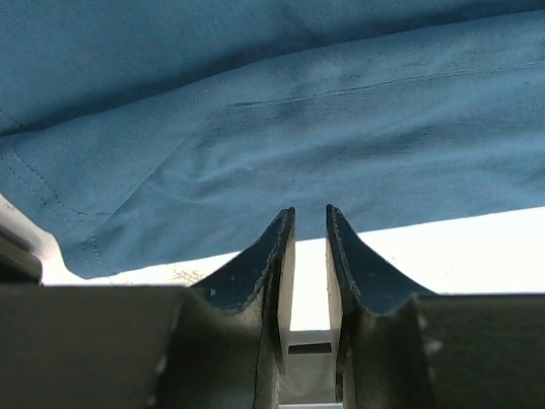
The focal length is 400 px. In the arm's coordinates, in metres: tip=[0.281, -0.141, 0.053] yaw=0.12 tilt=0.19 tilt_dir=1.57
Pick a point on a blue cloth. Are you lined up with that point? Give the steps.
Blue cloth: at (191, 79)
Going straight down, the gripper lands at: (307, 144)
Offset right in the image ≈ -0.046 m
Offset up in the image ≈ 0.036 m
Image right, in the arm's axes = (cos(yaw), sin(yaw)) = (cos(0.12), sin(0.12)) = (0.993, 0.120)
Image up, in the arm's axes = (-sin(yaw), cos(yaw)) = (-0.120, 0.993)
Move = offset right · image right + offset up · image up = -0.046 · (0.993, 0.120) + 0.036 · (-0.120, 0.993) = (-0.050, 0.030) m
Target = tip + move = (0.281, -0.141) + (-0.050, 0.030) = (0.231, -0.111) m
Distance to move = √((-0.050)² + 0.030²) = 0.058 m
Lined up (within 0.02 m)? 0.058 ≥ 0.02, so no
